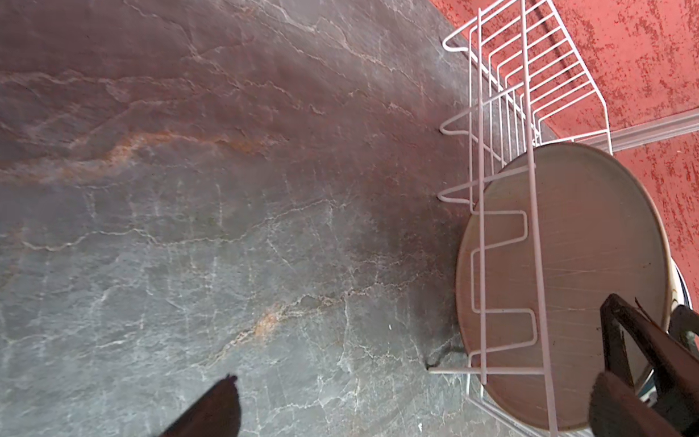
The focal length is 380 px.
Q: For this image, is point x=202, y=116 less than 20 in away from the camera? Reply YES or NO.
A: YES
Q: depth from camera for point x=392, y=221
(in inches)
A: I'd say 13.0 in.
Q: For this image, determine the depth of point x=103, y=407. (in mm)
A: Somewhere near 188 mm.
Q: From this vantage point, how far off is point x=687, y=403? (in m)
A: Around 0.141 m.
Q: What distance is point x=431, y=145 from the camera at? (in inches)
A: 15.4 in from the camera.
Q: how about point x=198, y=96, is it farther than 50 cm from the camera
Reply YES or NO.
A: NO
